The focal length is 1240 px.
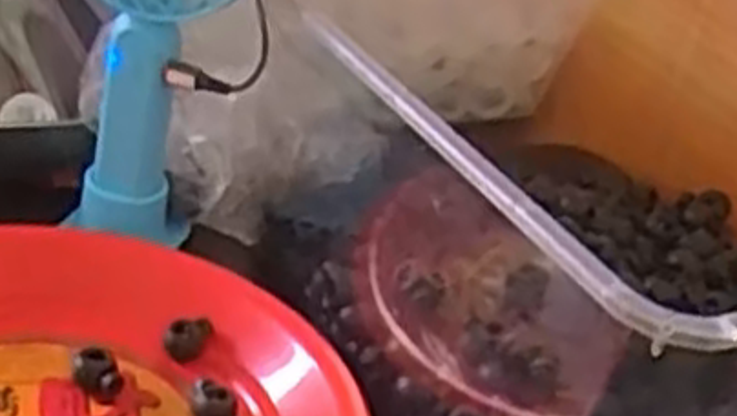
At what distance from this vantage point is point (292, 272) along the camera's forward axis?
57.1 cm

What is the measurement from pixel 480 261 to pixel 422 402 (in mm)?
97

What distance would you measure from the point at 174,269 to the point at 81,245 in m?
0.044

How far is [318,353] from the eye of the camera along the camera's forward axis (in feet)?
1.592

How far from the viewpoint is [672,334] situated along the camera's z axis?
0.350 metres

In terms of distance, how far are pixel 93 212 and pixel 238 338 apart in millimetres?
102

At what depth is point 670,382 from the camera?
522 millimetres

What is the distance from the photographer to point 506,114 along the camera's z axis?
79.0 cm

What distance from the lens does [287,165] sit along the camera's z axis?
24.99 inches

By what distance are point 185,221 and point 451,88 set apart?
0.698ft

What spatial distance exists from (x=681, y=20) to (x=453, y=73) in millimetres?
131

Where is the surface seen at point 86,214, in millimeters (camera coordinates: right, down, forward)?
(-132, 3, 570)

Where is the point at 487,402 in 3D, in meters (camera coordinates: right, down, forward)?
(0.046, 0.076, 0.495)

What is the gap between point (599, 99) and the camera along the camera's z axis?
30.47 inches

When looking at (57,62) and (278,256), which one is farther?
(57,62)

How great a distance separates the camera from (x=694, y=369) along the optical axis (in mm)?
523

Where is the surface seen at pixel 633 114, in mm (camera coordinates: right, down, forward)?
(159, -57, 760)

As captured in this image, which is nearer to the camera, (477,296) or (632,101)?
(477,296)

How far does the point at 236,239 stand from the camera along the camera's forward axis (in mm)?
600

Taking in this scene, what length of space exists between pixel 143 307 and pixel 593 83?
14.22 inches
